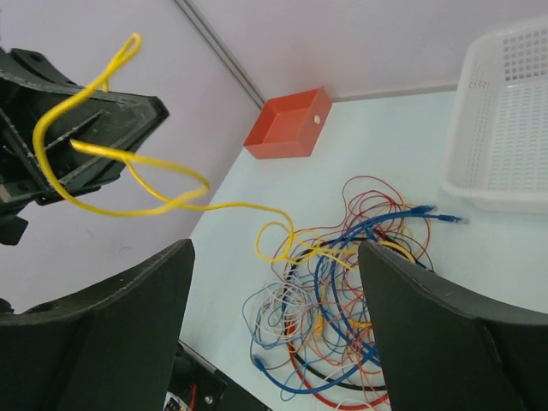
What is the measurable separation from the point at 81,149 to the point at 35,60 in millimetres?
85

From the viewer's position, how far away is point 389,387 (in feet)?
0.358

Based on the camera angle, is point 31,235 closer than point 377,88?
Yes

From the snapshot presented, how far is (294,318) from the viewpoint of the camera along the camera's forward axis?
1.998 feet

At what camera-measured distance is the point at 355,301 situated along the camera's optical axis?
1.837 feet

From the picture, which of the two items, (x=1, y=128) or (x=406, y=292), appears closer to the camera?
(x=406, y=292)

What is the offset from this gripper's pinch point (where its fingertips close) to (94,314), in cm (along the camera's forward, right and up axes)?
(-8.0, -3.7, -0.6)

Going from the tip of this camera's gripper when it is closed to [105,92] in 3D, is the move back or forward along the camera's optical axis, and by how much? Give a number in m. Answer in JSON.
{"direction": "forward", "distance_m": 0.044}

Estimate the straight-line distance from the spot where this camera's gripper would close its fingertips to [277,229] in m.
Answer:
0.610

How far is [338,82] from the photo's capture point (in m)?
0.868

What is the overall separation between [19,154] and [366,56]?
0.731 m

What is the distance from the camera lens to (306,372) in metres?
0.544

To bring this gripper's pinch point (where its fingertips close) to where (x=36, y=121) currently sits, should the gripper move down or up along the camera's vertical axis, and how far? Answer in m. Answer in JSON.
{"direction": "up", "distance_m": 0.070}

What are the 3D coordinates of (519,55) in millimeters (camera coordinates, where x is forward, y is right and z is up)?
(577, 421, 266)

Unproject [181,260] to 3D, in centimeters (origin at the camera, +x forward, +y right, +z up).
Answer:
(12.9, -3.7, -2.0)

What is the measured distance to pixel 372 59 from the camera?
0.757m

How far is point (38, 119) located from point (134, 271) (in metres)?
0.163

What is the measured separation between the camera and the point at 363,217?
64.4 cm

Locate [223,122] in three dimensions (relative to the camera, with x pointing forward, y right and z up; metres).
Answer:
(1.018, -0.164, 0.260)

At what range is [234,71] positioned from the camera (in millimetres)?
1003

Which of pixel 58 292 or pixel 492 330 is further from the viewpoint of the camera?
pixel 58 292

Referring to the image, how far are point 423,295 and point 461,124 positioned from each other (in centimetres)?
53.4

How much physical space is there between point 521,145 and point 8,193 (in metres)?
0.664

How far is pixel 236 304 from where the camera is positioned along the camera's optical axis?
27.81 inches

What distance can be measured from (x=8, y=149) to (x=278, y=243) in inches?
22.36

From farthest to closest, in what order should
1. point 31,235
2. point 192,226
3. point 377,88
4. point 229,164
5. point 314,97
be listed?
point 229,164, point 192,226, point 314,97, point 377,88, point 31,235

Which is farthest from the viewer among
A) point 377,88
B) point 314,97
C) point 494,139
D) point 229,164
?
point 229,164
